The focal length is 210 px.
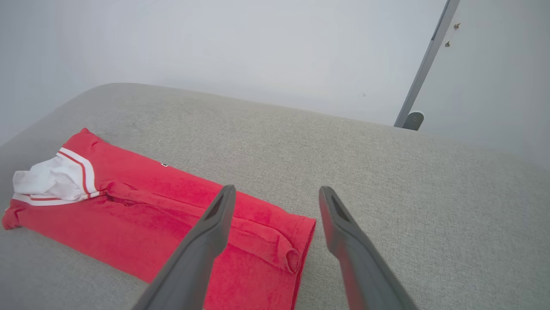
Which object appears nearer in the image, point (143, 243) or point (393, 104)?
point (143, 243)

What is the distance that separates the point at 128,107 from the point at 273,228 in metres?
0.451

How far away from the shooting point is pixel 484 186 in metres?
0.292

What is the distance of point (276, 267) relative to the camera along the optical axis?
223mm

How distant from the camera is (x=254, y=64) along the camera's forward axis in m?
0.596

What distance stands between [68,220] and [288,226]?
0.950ft

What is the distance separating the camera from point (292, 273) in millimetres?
216

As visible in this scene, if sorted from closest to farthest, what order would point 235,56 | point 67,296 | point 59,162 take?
point 67,296
point 59,162
point 235,56

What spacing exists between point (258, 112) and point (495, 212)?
394 mm

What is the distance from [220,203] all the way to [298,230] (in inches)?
6.42

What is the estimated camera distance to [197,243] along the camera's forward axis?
0.071 metres

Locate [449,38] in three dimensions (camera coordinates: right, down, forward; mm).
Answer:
(383, -255, 452)

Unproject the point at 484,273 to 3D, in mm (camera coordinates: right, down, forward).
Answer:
(220, 125, 213)

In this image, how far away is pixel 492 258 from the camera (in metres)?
0.223

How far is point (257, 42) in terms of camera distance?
21.84 inches

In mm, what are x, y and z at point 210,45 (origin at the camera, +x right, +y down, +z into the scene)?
(-183, -306, 594)

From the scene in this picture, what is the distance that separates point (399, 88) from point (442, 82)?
4.68 inches

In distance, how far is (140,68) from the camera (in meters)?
0.703

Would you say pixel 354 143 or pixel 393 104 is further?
pixel 393 104

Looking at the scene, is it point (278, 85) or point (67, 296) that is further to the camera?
point (278, 85)

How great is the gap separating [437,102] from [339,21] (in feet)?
1.142

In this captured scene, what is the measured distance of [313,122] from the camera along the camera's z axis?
0.412 m

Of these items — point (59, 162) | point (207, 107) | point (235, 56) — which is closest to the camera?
point (59, 162)
